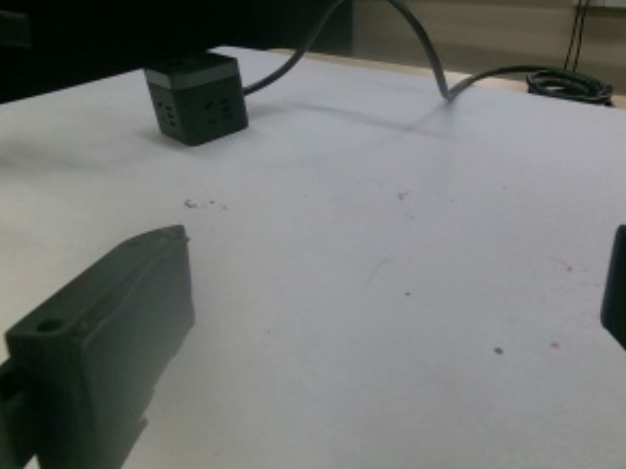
From where the picture was taken, the dark cube-shaped power socket is about 14 inches away.
To fit around the dark cube-shaped power socket, the fingers should spread 3 inches.
